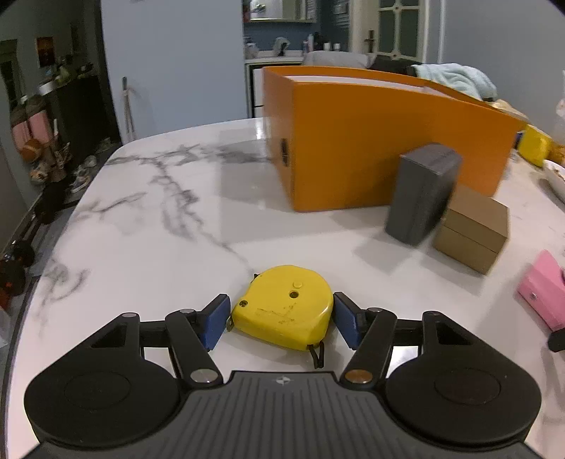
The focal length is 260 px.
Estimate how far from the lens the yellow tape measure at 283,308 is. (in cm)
13.7 centimeters.
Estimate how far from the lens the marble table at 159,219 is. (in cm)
24.2 centimeters.
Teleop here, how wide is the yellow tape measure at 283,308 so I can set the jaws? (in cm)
5.0 centimeters.
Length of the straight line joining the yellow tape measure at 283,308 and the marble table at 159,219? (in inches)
6.7 inches.
